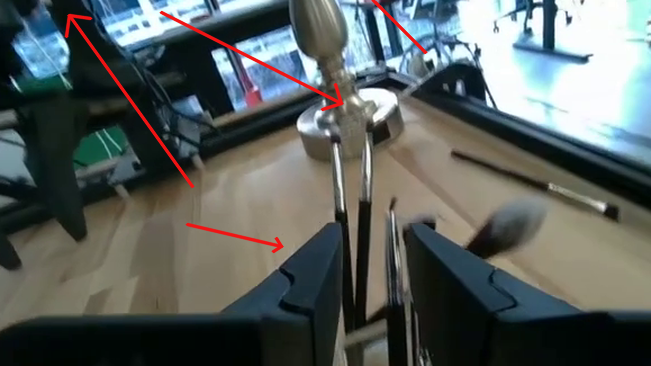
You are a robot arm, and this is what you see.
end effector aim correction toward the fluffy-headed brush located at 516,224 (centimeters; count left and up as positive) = (-3.7, +0.8)
